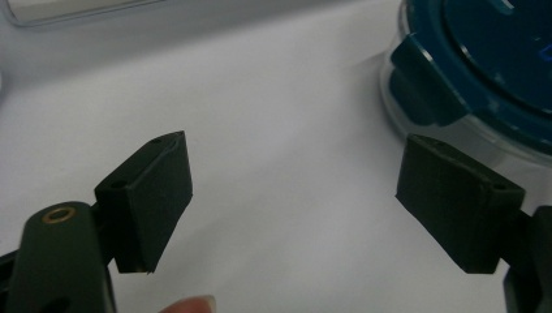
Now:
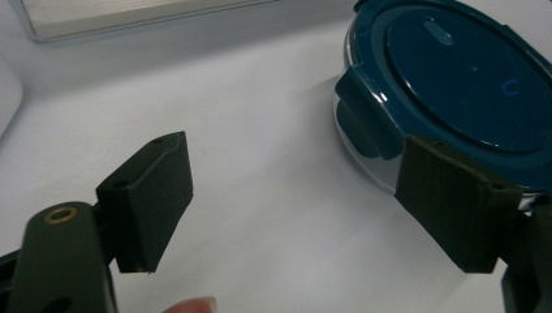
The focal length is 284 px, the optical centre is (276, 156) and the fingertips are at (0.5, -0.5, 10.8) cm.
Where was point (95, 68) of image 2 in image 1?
[84, 54]
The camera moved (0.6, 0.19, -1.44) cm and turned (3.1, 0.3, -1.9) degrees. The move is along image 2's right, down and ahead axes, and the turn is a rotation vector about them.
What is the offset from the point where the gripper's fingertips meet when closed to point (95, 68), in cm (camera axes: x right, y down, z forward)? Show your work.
In image 1: (84, 54)
Lens distortion: small
Corrected for the turn = (84, 54) rotated by (-3.1, -0.3, 1.9) degrees = (89, 65)
Disparity in x = 89 - 95 = -6 px, too small to triangulate
Estimated depth: about 18.6 cm
Right of the camera: about -12.0 cm
Down from the camera: about -5.8 cm
From the fingertips = (right, down, depth) - fingertips = (-12.0, -5.8, 18.6) - (0.5, -0.5, 10.8) = (-12.5, -5.3, 7.8) cm
Between the fingers? no
